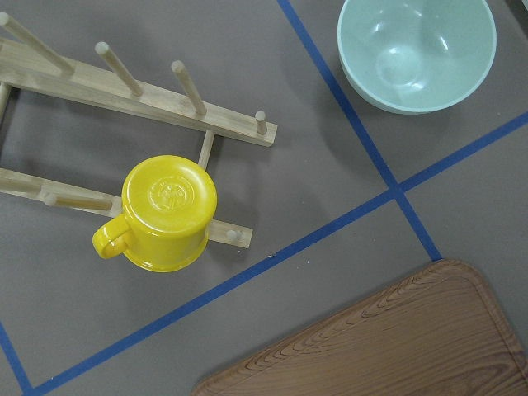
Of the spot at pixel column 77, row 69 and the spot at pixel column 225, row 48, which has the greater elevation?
the spot at pixel column 77, row 69
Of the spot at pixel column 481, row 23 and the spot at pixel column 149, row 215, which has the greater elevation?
the spot at pixel column 149, row 215
